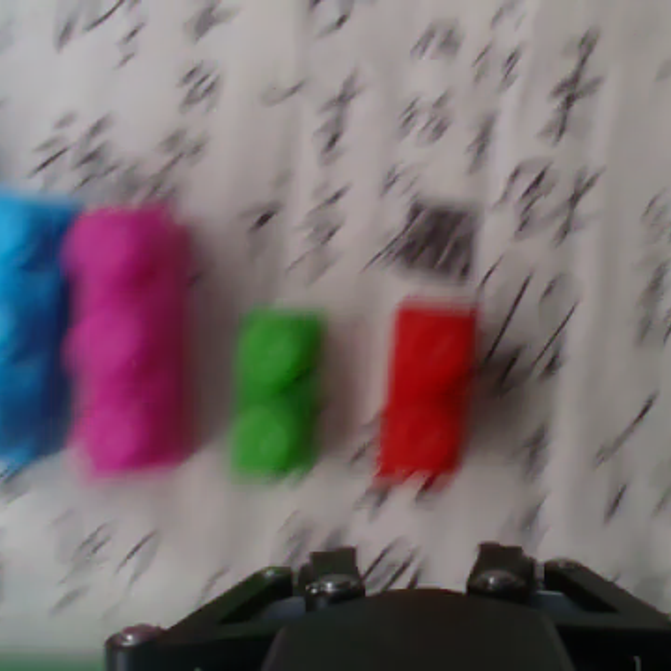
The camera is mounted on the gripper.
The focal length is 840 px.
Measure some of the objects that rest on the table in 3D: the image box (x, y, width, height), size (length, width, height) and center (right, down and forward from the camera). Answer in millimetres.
magenta toy brick: [63, 207, 129, 268], [90, 50, 57], [-78, 3, 324] mm
green toy brick: [231, 309, 93, 168], [60, 31, 38], [-22, 21, 331] mm

